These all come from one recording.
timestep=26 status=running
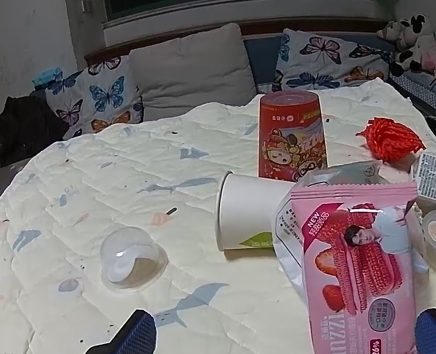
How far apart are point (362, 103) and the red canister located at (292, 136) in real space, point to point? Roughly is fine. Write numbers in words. Fourteen inches.
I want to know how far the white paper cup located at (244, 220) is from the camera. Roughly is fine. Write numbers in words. Ten inches.
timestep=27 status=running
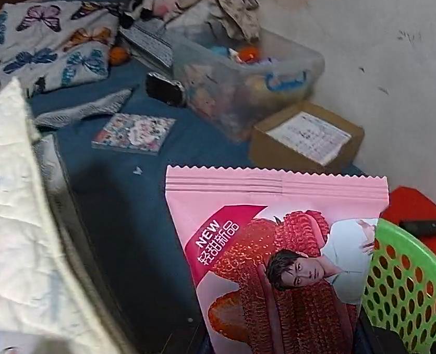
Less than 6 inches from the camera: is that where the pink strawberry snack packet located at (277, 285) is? Yes.
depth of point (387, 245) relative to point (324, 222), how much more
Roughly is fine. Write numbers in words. Ten inches.
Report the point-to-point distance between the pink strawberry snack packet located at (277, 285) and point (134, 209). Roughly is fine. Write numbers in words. Twenty-six inches.
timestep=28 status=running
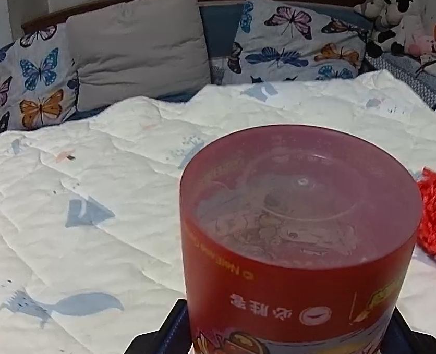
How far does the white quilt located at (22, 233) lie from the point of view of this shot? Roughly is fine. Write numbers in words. Ten inches.
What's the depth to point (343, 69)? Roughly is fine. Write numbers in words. Fifty inches.
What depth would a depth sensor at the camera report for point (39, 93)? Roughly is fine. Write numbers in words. Fifty inches.
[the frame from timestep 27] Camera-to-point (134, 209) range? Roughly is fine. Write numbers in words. Twenty-eight inches.
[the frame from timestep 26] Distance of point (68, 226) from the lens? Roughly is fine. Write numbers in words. Sixteen inches.
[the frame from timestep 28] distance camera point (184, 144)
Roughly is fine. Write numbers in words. Thirteen inches.
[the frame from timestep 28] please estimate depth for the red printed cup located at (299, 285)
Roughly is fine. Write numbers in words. Two inches.
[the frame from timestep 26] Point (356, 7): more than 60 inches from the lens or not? Yes.
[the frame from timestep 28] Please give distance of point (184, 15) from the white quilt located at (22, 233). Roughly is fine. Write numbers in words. Forty-nine inches.
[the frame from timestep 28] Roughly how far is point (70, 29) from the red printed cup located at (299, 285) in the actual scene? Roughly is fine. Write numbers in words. Sixty-one inches.
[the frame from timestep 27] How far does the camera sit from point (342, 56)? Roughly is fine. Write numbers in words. Thirty-two inches.
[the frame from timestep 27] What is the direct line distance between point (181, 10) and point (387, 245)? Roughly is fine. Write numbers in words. Forty-six inches.
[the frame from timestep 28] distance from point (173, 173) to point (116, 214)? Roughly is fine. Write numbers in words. Three inches.
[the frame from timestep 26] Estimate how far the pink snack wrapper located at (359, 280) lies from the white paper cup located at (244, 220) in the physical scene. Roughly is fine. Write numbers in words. Four inches.
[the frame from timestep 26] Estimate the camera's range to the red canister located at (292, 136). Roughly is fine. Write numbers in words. Eleven inches.
